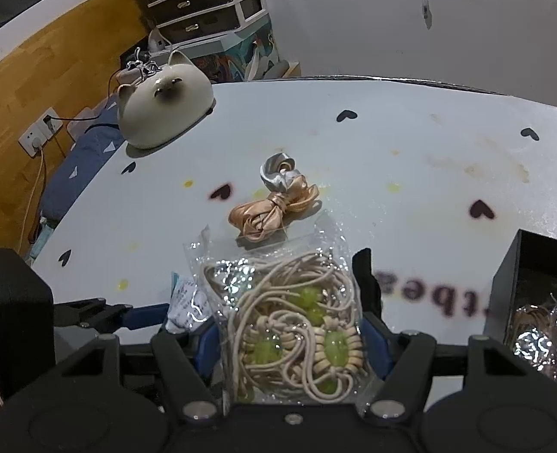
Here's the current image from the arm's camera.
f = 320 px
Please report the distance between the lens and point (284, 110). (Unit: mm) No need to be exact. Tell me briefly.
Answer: Relative to the camera, point (284, 110) sits at a depth of 464 mm.
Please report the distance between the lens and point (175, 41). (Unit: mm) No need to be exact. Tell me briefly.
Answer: Relative to the camera, point (175, 41) sits at a depth of 942 mm.
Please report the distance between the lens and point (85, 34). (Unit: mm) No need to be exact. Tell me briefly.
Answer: Relative to the camera, point (85, 34) sits at a depth of 876 mm.
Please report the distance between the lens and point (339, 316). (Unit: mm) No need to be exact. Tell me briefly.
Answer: Relative to the camera, point (339, 316) sits at a depth of 132 mm.
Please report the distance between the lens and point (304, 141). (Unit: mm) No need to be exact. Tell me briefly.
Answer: Relative to the camera, point (304, 141) sits at a depth of 403 mm.
